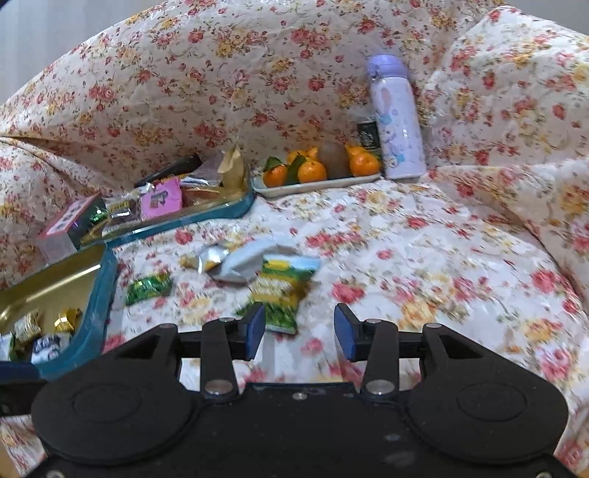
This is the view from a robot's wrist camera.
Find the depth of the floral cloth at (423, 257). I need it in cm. roughly 22.4 centimetres
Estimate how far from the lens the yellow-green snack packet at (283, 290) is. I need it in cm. roughly 19.1 centimetres
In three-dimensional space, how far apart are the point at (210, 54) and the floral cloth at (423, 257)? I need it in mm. roughly 426 millimetres
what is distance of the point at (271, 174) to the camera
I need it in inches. roughly 15.3 inches
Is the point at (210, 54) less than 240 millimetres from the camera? no
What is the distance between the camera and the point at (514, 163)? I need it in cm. roughly 22.5 centimetres
